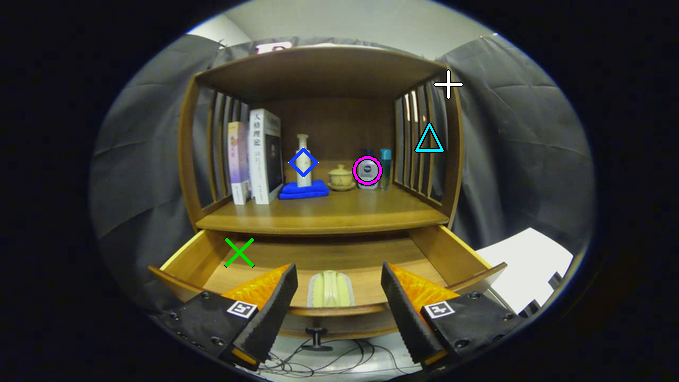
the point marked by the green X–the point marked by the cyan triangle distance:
56cm
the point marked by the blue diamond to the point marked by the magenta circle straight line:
19cm
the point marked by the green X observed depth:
35cm
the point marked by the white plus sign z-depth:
23cm
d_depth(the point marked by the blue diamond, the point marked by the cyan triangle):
13cm
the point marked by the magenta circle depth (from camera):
51cm
